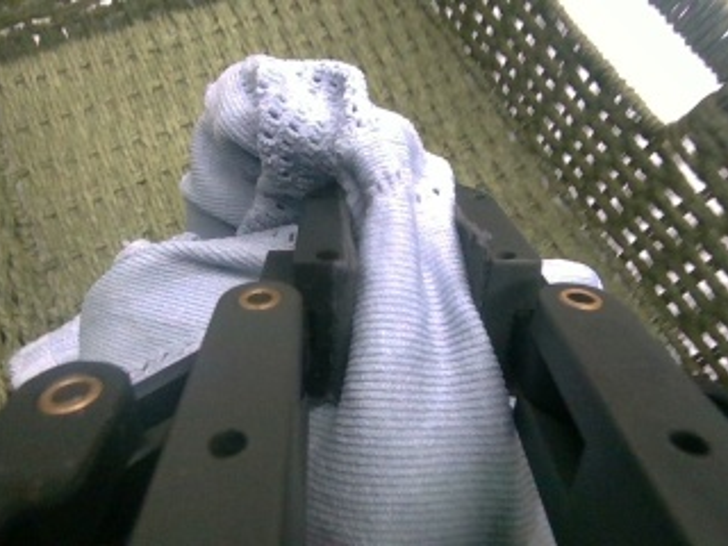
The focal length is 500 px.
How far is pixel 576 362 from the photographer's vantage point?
0.07m

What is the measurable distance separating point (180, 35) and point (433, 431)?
0.28 metres

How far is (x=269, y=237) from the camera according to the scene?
4.49 inches

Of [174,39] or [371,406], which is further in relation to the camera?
[174,39]

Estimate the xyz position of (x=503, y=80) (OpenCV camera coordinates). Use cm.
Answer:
(7.5, -10.4, 26.6)

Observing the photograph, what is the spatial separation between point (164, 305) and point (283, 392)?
58 mm

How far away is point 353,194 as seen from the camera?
0.343 ft

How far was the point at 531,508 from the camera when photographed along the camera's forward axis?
83mm

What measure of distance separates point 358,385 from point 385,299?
1.6 centimetres

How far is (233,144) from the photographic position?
0.12m

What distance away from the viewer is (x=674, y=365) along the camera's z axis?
0.07 meters

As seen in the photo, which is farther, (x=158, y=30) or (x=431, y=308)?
(x=158, y=30)

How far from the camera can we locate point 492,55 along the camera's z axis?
26.5 centimetres

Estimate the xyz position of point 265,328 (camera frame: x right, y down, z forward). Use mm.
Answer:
(-14, 8, 72)

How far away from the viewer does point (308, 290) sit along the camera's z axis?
0.08 meters

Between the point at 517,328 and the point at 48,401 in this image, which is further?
the point at 517,328

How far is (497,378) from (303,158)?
5.9cm
